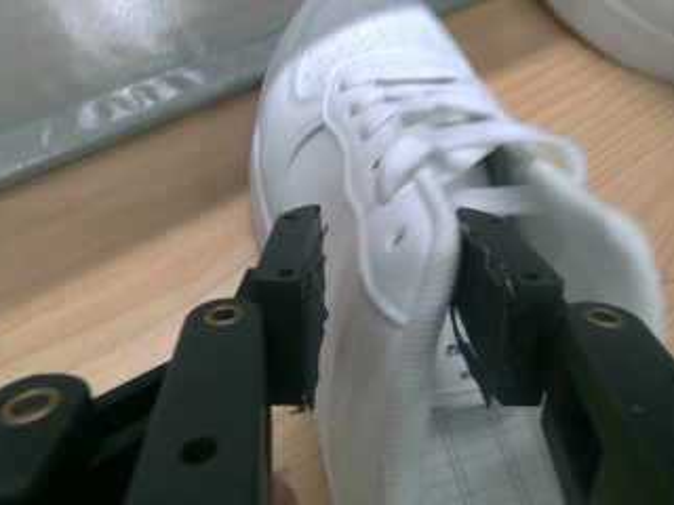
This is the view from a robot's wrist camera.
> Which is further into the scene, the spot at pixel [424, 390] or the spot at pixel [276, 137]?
the spot at pixel [276, 137]
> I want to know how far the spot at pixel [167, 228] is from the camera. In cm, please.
20.2 cm
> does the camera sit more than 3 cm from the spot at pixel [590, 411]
yes
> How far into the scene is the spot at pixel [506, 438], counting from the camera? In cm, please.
14.9 cm
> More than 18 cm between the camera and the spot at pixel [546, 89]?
yes
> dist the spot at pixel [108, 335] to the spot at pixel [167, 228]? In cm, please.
5.0 cm
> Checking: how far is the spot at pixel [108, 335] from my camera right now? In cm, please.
18.0 cm
